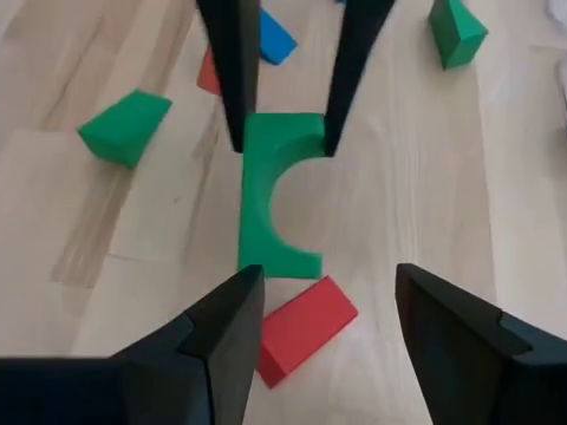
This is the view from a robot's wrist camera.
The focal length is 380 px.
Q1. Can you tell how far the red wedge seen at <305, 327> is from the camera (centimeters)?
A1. 19.7 cm

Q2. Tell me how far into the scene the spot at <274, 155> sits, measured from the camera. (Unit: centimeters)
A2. 13.5 cm

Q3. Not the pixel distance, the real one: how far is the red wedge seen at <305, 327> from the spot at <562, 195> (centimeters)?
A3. 19.8 cm

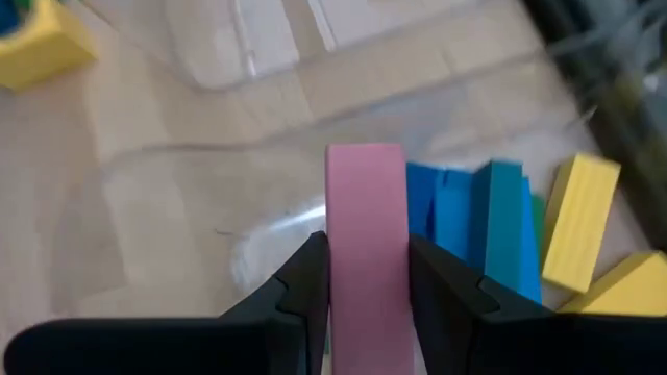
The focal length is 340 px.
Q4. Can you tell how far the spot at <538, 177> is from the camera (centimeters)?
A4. 20.1 cm

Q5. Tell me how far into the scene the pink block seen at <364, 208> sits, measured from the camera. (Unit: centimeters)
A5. 9.7 cm

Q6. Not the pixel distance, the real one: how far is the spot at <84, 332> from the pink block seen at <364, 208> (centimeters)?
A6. 7.1 cm

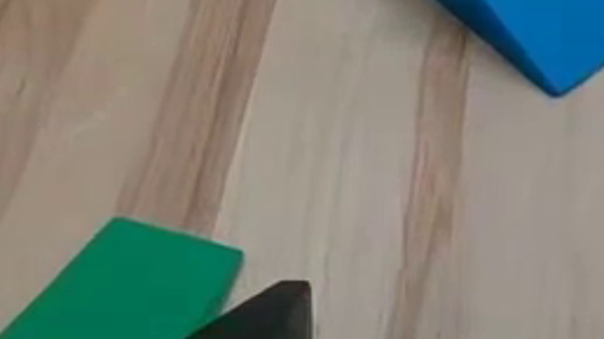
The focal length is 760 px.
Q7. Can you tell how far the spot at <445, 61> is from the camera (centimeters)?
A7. 16.2 cm

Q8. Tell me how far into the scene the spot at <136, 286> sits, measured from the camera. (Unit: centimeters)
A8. 14.6 cm

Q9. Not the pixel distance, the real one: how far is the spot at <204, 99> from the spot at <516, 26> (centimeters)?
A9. 6.9 cm

